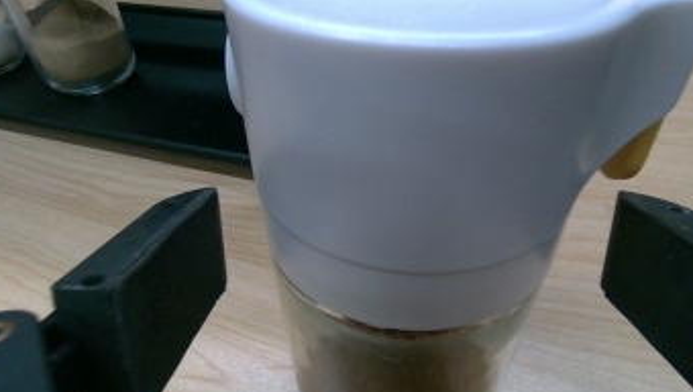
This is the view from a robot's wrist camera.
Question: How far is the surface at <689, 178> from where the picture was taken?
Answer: 22.4 centimeters

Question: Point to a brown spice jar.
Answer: <422, 186>

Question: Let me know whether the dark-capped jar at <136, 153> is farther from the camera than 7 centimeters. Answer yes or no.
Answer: No dark-capped jar visible

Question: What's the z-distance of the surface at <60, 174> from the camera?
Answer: 25.2 centimeters

